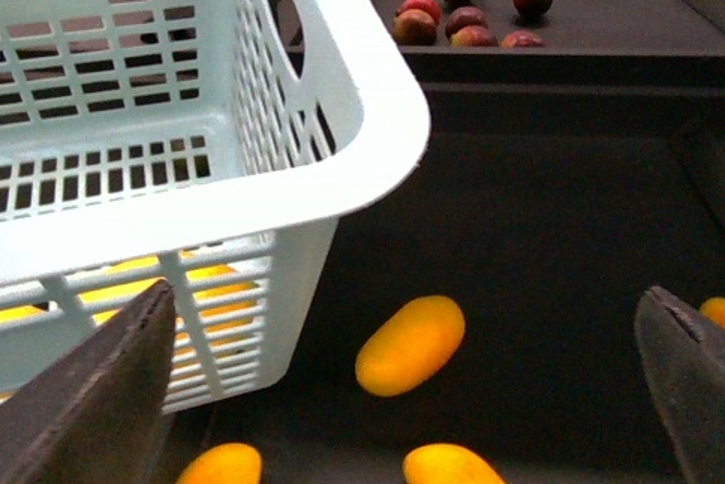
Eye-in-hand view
**Question:** What would it take, sideways and vertically, for the arm to point at the mango at (418, 340)? (Unit: inches)
**Answer:** right 1.7 inches, then down 12.4 inches

**Question:** Along the gripper's forward direction, how far do the fingertips have left to the mango at (418, 340)? (Unit: inches)
**Answer:** 11.8 inches

**Question:** Where's the basket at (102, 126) relative to the claw, left or right?
**Answer:** left

